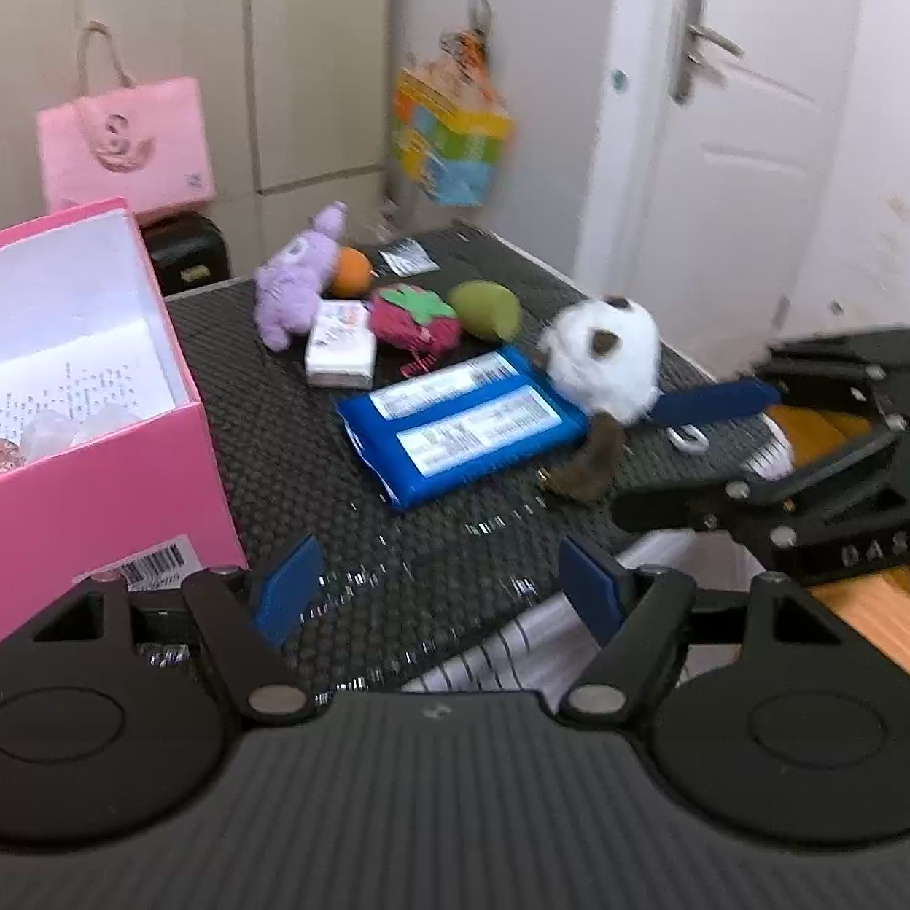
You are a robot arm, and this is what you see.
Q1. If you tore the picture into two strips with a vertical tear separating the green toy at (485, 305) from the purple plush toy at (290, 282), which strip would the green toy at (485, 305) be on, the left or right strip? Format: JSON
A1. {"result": "right"}

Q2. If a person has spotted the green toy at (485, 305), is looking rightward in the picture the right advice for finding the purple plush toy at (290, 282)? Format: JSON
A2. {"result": "no"}

